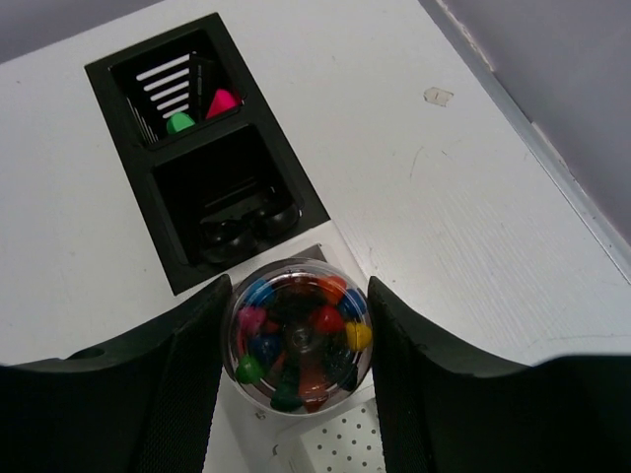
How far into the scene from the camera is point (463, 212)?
0.380 meters

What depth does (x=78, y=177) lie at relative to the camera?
1.296 feet

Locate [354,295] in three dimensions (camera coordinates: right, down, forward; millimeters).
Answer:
(13, 17, 125)

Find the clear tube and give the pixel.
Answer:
(300,333)

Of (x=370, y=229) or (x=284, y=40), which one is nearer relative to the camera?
(x=370, y=229)

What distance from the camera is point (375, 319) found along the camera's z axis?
0.407 ft

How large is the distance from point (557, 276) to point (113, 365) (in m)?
0.395

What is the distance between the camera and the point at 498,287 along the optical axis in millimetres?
359

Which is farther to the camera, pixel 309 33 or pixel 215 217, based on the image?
pixel 309 33

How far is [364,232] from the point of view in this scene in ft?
1.233

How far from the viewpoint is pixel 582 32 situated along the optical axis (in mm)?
329

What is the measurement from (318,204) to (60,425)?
200mm

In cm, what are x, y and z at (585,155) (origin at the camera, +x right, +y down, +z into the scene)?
(27.1, -8.8, 38.4)

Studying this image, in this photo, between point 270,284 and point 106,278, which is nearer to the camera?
point 270,284

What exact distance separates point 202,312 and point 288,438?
137mm

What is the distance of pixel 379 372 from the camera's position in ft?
0.393

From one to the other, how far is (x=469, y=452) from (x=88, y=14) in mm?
586

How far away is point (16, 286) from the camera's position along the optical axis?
0.364 meters

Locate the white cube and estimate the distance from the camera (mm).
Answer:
(330, 447), 305 mm
